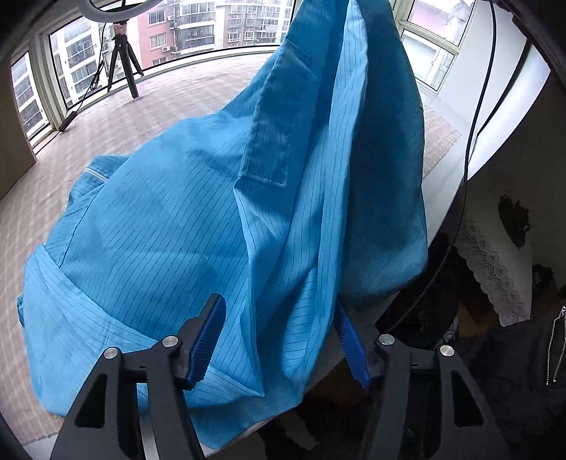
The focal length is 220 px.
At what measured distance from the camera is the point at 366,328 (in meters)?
0.08

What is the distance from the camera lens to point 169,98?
0.35 metres

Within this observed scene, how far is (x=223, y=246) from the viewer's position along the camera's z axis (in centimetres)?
17.0

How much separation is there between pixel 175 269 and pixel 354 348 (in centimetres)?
13.5

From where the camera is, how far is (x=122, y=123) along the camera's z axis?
0.991ft

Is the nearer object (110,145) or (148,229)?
(148,229)

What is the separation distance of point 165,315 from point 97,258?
0.09m

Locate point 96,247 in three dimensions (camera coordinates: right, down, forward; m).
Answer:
(-0.170, 0.009, 0.147)

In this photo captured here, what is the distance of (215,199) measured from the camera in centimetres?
18.3

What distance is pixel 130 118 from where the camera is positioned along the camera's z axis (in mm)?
311

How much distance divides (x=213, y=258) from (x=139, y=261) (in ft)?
0.21

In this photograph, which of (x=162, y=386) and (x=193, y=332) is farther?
(x=193, y=332)

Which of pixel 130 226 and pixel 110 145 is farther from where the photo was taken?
pixel 110 145

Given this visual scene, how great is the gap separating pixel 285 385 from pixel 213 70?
2.196 feet

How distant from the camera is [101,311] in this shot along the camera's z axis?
0.412ft

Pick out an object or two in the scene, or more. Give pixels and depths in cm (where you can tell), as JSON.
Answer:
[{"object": "patch pocket", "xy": [272, 117]}, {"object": "checked cloth", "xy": [176, 92], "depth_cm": 36.9}, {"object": "blue garment", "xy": [169, 226], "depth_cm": 16.6}]

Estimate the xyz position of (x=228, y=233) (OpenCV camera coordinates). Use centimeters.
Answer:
(-4.3, -0.3, 17.4)

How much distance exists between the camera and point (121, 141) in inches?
10.80
